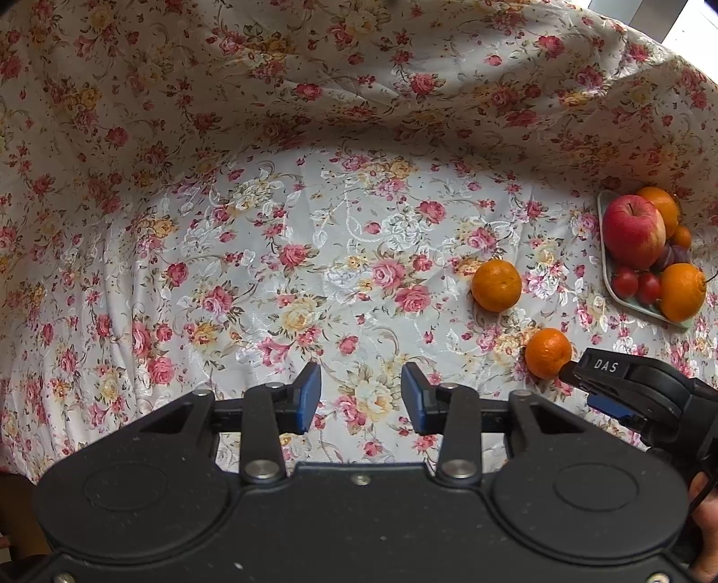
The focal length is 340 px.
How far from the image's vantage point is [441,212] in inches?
12.03

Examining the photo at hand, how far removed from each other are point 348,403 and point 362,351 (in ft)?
0.142

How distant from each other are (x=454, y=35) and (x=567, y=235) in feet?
0.764

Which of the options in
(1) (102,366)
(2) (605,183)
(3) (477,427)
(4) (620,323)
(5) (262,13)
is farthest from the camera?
(2) (605,183)

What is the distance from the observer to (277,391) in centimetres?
10.4

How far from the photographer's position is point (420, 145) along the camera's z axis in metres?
0.333

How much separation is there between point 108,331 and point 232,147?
236mm

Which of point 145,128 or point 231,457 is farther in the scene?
point 145,128

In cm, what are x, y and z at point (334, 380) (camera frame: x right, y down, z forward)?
(-2.2, 6.9, 25.5)

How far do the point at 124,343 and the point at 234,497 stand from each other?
0.281 m

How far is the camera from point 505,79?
238mm

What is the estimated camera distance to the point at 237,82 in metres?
0.257

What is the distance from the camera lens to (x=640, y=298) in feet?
0.910

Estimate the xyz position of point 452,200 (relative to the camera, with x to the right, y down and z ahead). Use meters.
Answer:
(0.088, -0.089, 0.310)

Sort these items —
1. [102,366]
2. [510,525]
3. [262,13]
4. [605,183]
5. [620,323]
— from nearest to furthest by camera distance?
1. [510,525]
2. [262,13]
3. [102,366]
4. [620,323]
5. [605,183]

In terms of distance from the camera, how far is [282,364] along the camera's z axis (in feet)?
0.843

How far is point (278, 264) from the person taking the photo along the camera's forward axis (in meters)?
0.282

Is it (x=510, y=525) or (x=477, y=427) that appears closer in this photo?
(x=510, y=525)

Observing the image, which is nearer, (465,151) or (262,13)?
(262,13)

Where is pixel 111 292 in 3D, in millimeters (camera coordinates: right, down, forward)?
(-247, 1, 263)

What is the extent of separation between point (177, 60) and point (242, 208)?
175mm

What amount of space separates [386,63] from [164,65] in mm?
220

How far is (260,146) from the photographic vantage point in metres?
0.329
